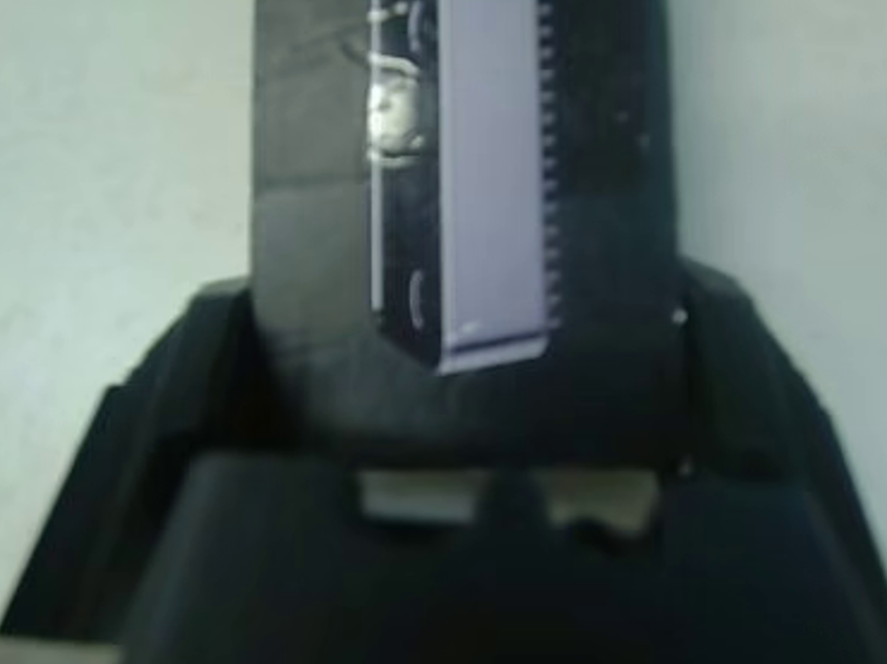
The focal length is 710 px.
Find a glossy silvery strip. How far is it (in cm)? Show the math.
Position in the image: (492, 51)
Endpoints: (439, 67), (537, 66)
Apparent span = √((537 - 439)² + (67 - 66)²) = 98 px
Physical span ≈ 1.3 cm
Distance from the camera = focal length · physical span / apparent span = 710 · 1.3 / 98 = 9.4 cm
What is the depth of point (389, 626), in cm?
4.7
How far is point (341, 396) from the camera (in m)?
0.092
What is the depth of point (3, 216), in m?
0.132
